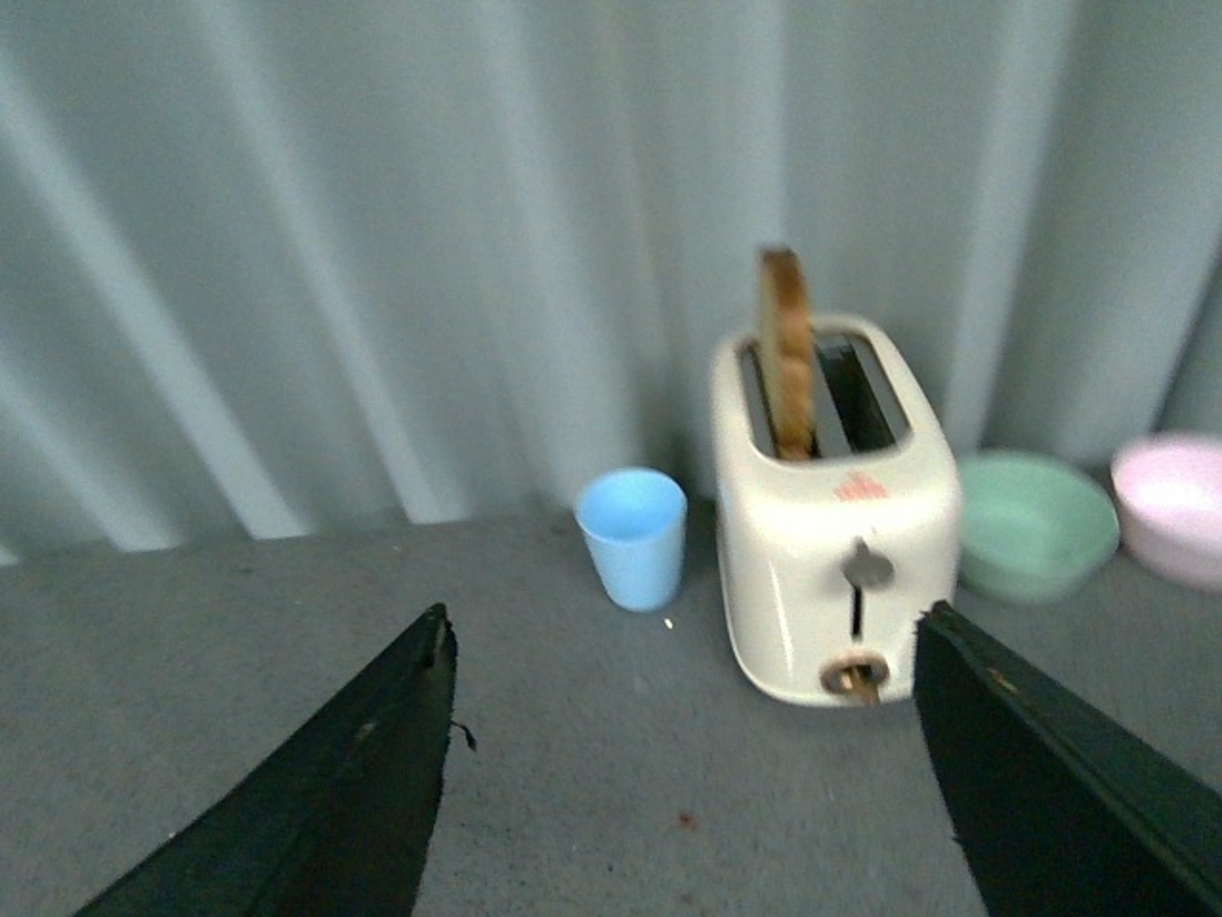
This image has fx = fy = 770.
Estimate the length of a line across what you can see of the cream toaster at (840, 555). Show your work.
Physical span ≈ 25.1 cm
Edge pixels: (830, 314), (847, 705)
Span in pixels = sqrt((847 - 830)^2 + (705 - 314)^2) = 391 px
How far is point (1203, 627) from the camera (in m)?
0.466
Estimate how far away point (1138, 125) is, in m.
0.457
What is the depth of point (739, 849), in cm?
41.6
